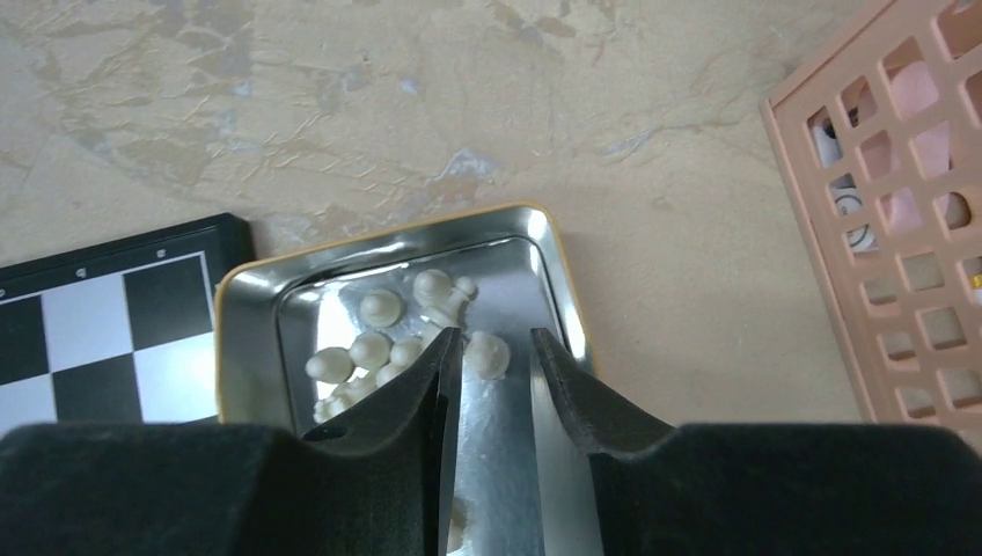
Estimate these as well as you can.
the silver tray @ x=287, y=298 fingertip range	10.3 cm
